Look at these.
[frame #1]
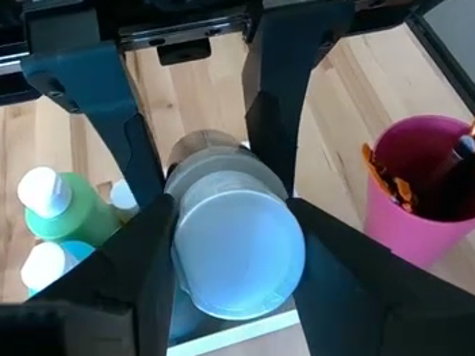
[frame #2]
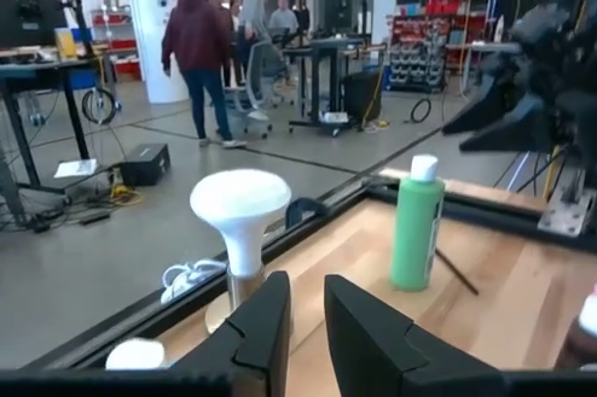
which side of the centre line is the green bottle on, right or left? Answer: right
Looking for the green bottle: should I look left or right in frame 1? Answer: left
